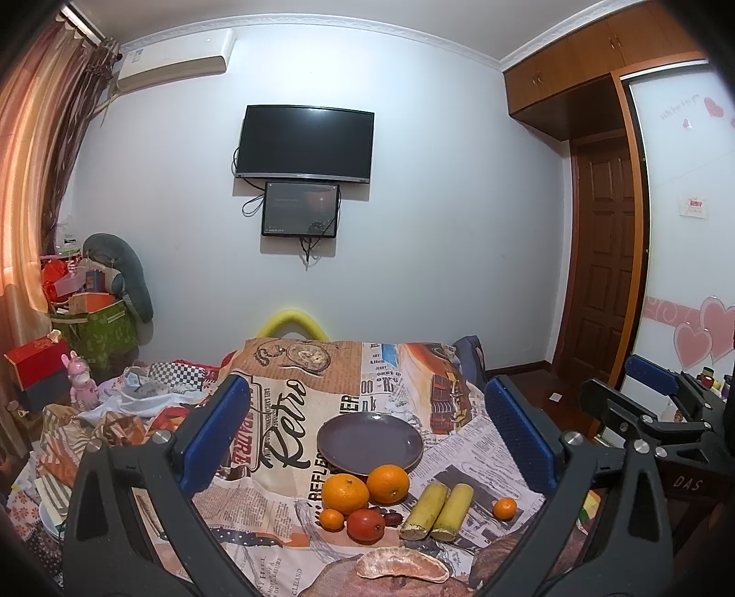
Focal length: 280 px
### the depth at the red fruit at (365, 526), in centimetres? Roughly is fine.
26 centimetres

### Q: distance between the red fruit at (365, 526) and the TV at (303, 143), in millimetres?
1543 millimetres

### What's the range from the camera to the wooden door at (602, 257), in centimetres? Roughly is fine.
156 centimetres

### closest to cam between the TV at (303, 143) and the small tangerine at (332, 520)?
the small tangerine

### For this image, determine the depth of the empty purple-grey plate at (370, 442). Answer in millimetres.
482 millimetres

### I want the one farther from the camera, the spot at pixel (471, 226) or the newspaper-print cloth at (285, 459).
the spot at pixel (471, 226)

